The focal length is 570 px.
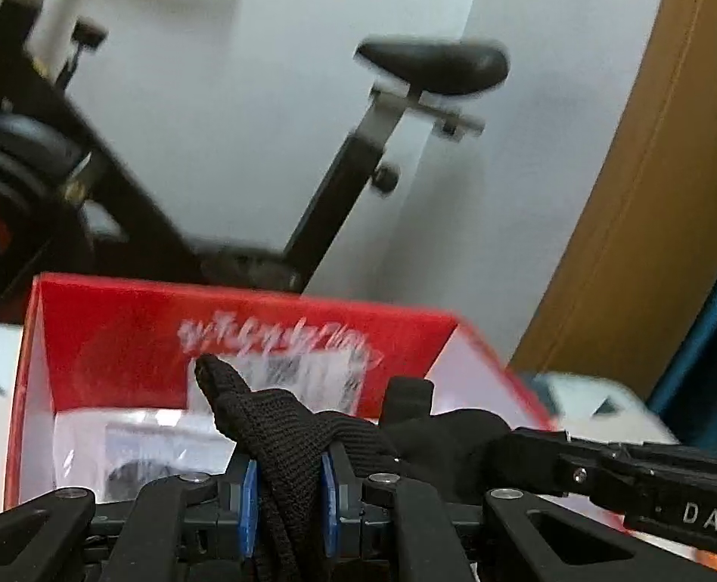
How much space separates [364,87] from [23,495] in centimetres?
106.8

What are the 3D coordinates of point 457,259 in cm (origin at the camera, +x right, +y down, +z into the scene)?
(18.7, -5.9, 105.8)

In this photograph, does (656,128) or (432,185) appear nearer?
(656,128)

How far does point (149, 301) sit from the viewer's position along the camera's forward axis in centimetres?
32.0

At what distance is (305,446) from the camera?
0.13 metres

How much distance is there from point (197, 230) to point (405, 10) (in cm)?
63.6

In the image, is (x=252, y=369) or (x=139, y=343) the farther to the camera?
(x=252, y=369)

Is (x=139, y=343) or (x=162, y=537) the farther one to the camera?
(x=139, y=343)

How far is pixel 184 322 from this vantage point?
1.103ft

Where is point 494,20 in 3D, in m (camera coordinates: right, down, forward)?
(0.281, -0.534, 1.008)

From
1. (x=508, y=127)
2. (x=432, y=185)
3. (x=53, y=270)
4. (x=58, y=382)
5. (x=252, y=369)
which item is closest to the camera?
(x=58, y=382)

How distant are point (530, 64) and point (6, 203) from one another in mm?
888

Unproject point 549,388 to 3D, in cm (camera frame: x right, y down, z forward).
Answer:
(23.6, 11.7, 65.9)

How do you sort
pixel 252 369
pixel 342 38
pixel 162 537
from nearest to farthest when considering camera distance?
pixel 162 537
pixel 252 369
pixel 342 38

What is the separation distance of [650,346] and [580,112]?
39.0cm

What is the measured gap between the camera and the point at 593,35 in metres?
0.75

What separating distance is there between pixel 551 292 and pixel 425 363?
434 millimetres

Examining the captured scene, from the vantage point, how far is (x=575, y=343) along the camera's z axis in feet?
2.58

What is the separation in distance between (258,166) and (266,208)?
0.317 ft

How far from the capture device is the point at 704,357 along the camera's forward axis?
2.818 feet

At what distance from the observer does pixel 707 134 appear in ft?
2.15

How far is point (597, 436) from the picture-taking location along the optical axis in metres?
0.59

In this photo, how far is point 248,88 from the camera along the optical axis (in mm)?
1043
